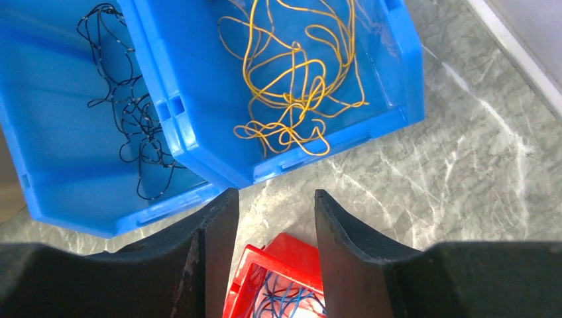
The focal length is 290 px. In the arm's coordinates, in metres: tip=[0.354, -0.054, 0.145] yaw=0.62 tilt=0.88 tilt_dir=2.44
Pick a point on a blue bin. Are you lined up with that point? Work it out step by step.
Blue bin: pixel (65, 139)
Spot straight below the gripper: (320, 173)
Offset right in the picture ≈ -0.224 m
Offset up in the picture ≈ 0.032 m
Picture right, in the arm's axes = (cos(yaw), sin(yaw)) = (cos(0.62), sin(0.62)) = (0.814, 0.581)
Picture up, in the arm's axes = (-sin(yaw), cos(yaw)) = (-0.581, 0.814)
Move = offset right * picture right + offset up * picture up = -0.224 * (0.814, 0.581) + 0.032 * (-0.581, 0.814) = (-0.201, -0.104) m
Target = tip + move = (0.354, -0.054) + (-0.201, -0.104) = (0.153, -0.158) m
Distance to move = sqrt((-0.201)^2 + (-0.104)^2) = 0.226 m
Lined up (within 0.02 m)? 0.226 >= 0.02, so no
